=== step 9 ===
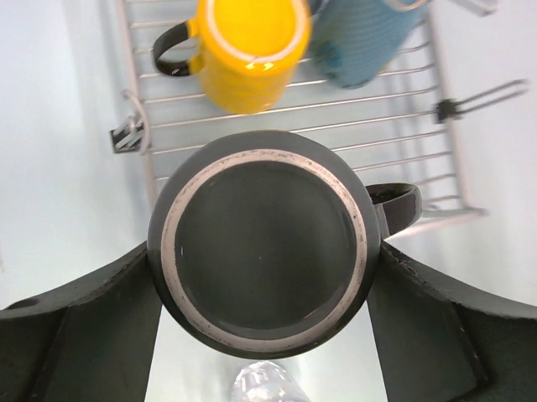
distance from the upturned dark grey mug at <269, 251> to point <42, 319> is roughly 67 mm
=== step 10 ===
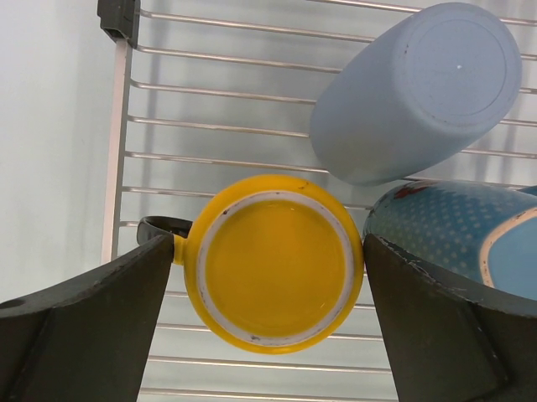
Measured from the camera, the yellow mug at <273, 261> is 144 mm away.
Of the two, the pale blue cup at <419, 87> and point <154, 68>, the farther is point <154, 68>.
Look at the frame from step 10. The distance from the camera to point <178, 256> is 151 mm.
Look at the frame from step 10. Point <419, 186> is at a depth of 197 mm.
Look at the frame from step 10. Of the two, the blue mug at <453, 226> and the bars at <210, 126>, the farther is the bars.
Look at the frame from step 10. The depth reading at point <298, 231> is 144 mm.
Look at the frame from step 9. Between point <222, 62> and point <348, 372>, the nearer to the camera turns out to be point <222, 62>.
